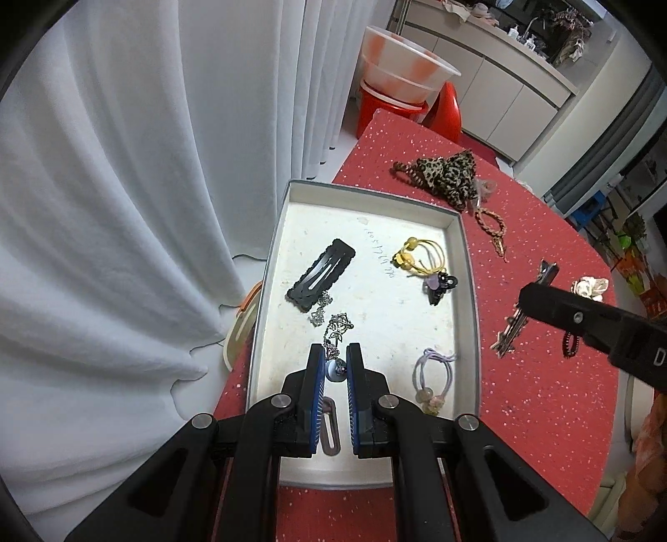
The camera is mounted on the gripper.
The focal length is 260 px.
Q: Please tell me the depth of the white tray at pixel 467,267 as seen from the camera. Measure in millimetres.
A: 260 mm
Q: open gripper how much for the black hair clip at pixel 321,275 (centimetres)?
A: 2.8 cm
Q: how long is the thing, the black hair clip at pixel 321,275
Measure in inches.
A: 3.2 in
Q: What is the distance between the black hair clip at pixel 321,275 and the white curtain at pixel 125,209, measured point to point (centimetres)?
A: 24.5 cm
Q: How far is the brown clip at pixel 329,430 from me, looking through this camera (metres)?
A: 0.204 m
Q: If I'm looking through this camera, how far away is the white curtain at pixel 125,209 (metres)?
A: 0.214 m
